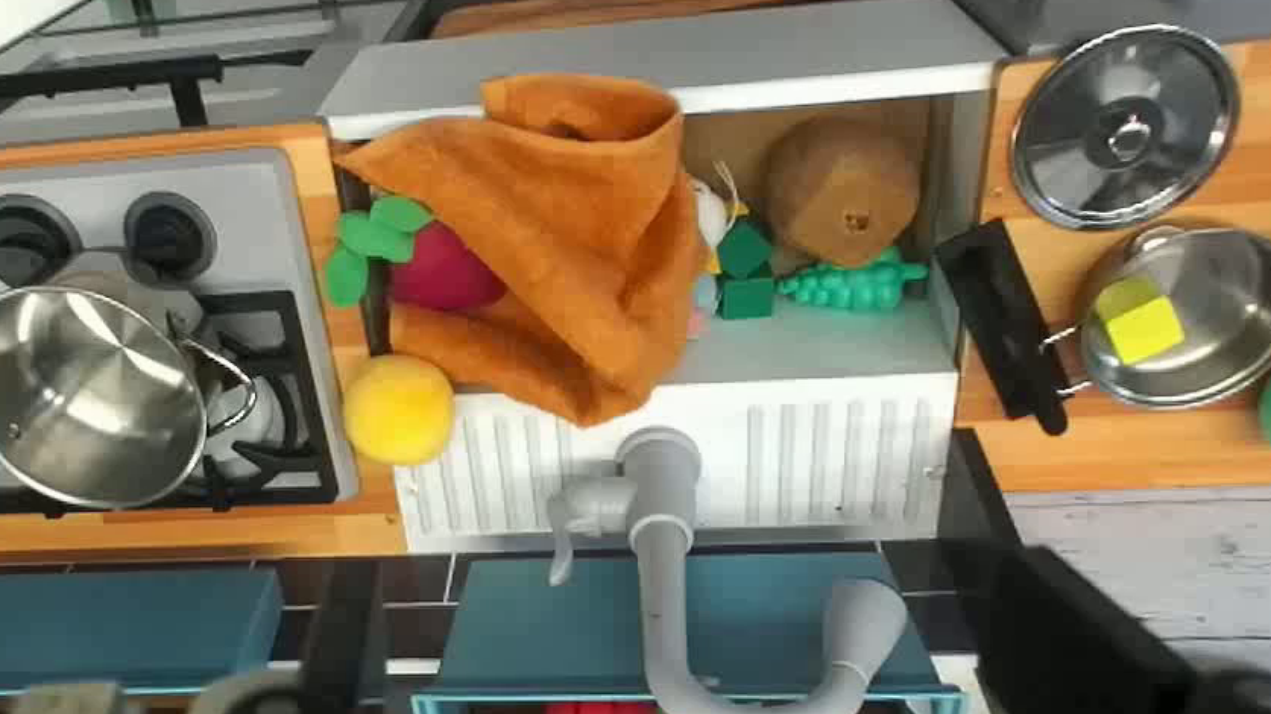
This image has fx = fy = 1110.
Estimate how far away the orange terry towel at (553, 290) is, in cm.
56.7
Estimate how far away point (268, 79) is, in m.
0.63
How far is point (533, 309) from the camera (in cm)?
56.3
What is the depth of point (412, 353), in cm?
62.1
